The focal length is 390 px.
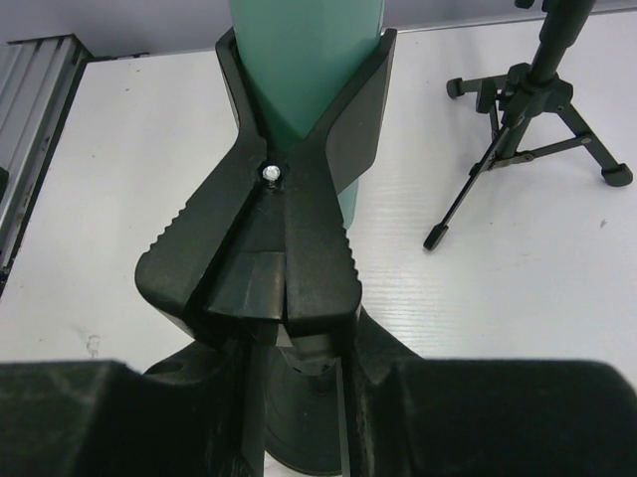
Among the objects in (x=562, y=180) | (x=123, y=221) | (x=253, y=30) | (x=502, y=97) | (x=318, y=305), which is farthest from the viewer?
(x=123, y=221)

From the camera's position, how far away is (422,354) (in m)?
0.275

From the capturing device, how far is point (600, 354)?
10.16 inches

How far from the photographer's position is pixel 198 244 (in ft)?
0.246

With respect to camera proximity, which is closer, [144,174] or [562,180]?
[562,180]

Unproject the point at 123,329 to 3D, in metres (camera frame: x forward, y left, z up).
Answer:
(0.315, 0.160, -0.072)

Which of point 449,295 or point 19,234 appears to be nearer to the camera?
point 449,295

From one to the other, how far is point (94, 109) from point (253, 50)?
0.412 metres

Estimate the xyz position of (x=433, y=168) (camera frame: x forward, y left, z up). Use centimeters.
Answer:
(33.2, -9.5, 6.1)

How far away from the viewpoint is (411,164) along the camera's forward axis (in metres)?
0.336

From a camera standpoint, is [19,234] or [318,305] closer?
[318,305]

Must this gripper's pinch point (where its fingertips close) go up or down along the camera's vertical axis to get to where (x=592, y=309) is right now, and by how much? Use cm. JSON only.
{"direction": "down", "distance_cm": 2.9}

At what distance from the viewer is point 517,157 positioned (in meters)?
0.296

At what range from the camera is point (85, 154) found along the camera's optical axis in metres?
0.398

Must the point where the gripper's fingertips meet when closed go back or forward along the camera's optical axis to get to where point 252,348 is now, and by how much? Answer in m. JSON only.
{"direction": "back", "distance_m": 0.062}

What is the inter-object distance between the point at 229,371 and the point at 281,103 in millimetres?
69

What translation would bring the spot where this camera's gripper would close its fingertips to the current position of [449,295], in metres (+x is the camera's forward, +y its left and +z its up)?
(0.139, -0.101, -0.021)

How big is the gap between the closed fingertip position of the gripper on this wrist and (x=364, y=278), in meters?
0.159

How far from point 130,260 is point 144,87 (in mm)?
205

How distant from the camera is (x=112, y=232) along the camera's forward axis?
0.355 meters

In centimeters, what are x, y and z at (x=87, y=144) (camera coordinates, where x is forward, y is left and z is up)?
(40.3, 24.4, 10.0)

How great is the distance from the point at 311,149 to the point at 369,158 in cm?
3.9

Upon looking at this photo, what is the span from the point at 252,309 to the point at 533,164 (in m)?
0.321

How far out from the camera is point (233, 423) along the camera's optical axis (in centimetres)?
7.0

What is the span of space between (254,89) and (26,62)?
0.533 meters

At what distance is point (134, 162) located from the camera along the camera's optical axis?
15.09 inches

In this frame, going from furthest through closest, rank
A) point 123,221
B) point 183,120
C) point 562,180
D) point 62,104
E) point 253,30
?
point 62,104 > point 183,120 > point 123,221 > point 562,180 > point 253,30
